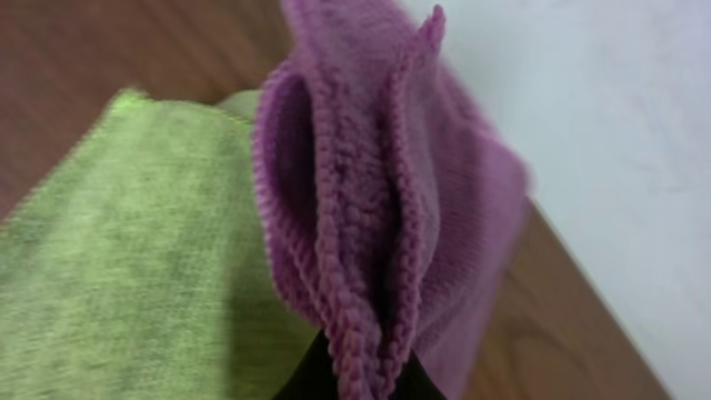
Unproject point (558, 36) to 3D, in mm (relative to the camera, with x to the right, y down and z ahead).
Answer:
(149, -123, 266)

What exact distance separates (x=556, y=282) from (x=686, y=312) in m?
0.126

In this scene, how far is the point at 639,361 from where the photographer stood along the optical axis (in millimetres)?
347

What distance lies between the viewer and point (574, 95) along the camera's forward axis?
0.915 feet

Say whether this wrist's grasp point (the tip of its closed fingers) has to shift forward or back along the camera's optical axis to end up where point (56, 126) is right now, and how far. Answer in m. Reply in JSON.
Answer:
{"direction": "forward", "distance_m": 0.075}

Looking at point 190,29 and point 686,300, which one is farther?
point 686,300

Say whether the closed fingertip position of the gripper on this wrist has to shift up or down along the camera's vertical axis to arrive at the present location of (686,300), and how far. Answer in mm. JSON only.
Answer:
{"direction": "down", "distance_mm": 55}

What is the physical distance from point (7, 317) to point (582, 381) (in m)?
0.388

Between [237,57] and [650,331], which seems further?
[650,331]

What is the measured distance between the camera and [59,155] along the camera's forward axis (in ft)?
0.555

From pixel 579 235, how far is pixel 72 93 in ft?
1.258

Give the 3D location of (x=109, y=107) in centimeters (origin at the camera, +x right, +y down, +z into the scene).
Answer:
(-12.6, -4.7, 18.1)

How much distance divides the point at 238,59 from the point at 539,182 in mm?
266

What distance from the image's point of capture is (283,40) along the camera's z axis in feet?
0.751

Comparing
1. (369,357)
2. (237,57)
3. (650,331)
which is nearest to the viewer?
(369,357)

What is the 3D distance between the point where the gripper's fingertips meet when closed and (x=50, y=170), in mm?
167

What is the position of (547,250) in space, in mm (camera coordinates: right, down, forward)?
(163, 43, 311)

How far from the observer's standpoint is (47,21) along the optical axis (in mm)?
175

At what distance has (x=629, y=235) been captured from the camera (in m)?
0.312

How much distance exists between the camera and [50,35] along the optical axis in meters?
0.175

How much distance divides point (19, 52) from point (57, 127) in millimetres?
38

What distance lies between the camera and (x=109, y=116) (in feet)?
0.578

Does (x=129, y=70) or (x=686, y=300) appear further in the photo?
(x=686, y=300)

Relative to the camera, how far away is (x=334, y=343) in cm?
6.7

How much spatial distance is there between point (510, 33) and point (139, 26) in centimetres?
25.7

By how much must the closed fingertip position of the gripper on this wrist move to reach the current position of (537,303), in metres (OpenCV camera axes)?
(0.148, 0.052, 0.201)

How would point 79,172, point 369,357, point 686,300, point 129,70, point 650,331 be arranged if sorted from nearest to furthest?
point 369,357 < point 79,172 < point 129,70 < point 686,300 < point 650,331
